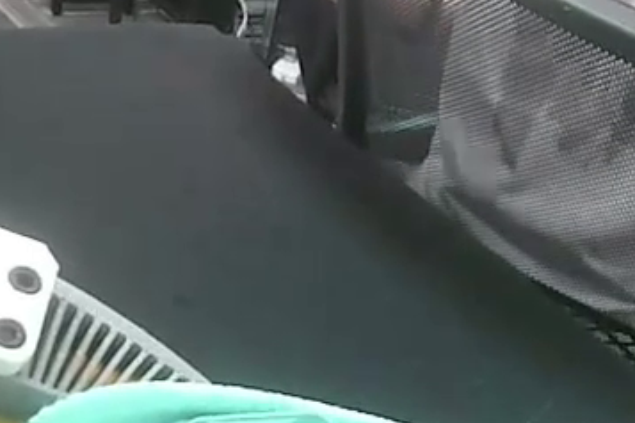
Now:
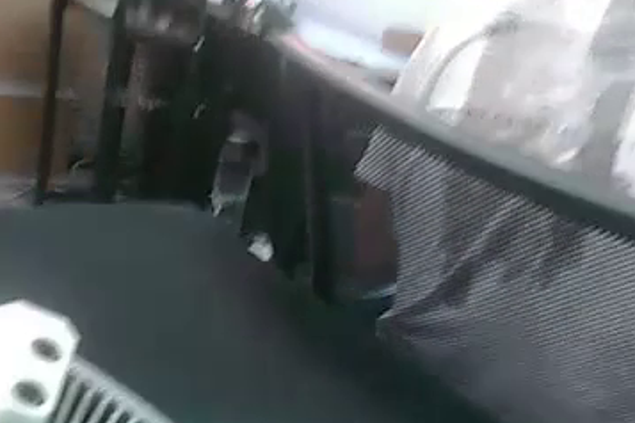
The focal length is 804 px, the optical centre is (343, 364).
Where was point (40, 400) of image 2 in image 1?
[19, 340]
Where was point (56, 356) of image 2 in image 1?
[36, 288]
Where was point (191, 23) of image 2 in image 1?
out of view
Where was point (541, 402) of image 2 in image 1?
[576, 257]
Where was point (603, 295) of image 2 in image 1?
out of view
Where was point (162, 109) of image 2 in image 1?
out of view
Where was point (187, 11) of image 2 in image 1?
out of view
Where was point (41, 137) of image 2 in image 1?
out of view
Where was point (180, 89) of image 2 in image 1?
out of view
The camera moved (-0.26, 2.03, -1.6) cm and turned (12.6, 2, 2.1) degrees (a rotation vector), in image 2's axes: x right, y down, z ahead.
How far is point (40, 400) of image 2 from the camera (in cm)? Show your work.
In image 1: (19, 340)
Lens distortion: small
Corrected for the turn = (19, 340) rotated by (-12.6, -2, -2.1) degrees = (-18, 533)
Disparity in y = 533 − 400 = 133 px
Pixels from centre = 533 − 364 = 169 px
Depth = (focal length × move down − pixels from centre × move ahead) / disparity = (804 × 2.03 − 169 × (-1.6)) / 133 = (1632.12 − (-270.4)) / 133 = 1902.52 / 133 = 14.3 cm
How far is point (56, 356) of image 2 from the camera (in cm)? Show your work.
In image 1: (36, 288)
Lens distortion: small
Corrected for the turn = (36, 288) rotated by (-12.6, -2, -2.1) degrees = (2, 478)
Disparity in y = 478 − 356 = 122 px
Pixels from centre = 478 − 364 = 114 px
Depth = (focal length × move down − pixels from centre × move ahead) / disparity = (804 × 2.03 − 114 × (-1.6)) / 122 = (1632.12 − (-182.4)) / 122 = 1814.52 / 122 = 14.9 cm
